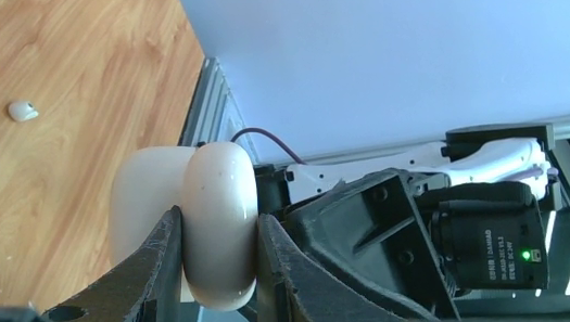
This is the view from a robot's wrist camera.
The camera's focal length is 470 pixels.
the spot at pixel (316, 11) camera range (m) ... 0.79
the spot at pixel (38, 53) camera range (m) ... 0.39
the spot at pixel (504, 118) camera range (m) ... 0.94
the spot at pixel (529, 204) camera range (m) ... 0.28
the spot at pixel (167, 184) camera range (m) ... 0.15
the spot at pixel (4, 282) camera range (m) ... 0.32
